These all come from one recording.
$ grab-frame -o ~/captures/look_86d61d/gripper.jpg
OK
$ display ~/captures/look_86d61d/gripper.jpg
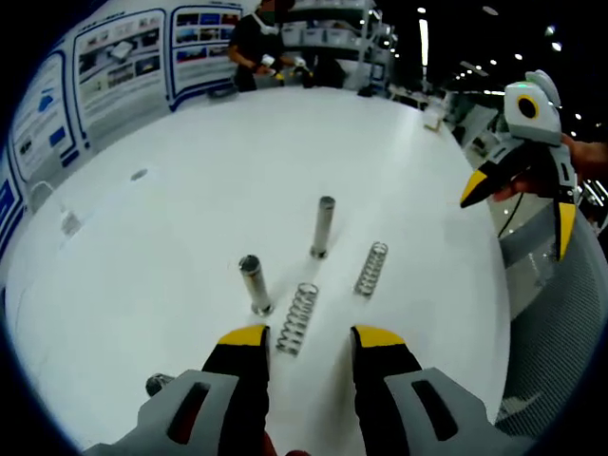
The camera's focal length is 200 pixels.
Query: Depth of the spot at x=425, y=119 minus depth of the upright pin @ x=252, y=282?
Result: 20.7 in
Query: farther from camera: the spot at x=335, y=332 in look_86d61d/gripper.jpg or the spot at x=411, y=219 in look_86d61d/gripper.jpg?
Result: the spot at x=411, y=219 in look_86d61d/gripper.jpg
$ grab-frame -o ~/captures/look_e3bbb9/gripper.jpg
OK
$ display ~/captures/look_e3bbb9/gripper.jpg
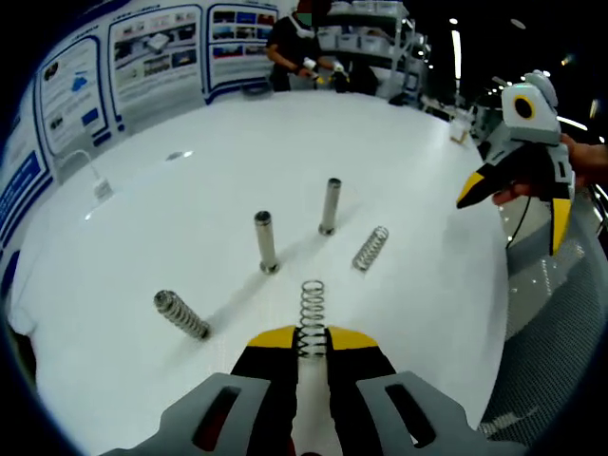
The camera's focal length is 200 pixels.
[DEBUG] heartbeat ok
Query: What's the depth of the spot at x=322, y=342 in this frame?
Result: 4.9 in
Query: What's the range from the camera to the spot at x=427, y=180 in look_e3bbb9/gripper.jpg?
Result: 12.0 in
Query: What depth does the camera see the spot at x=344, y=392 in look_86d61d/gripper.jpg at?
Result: 3.9 in
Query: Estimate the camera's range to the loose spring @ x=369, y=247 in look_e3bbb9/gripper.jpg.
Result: 7.0 in
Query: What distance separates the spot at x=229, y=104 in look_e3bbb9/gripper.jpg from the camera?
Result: 29.5 in
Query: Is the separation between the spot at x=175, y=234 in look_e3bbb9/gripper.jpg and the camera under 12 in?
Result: yes
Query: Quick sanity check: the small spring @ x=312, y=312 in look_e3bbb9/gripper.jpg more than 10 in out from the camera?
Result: no
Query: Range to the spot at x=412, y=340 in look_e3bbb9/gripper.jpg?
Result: 4.9 in
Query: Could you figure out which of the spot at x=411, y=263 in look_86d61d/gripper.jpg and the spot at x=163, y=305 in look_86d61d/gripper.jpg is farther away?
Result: the spot at x=411, y=263 in look_86d61d/gripper.jpg
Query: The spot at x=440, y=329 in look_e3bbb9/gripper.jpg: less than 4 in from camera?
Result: no
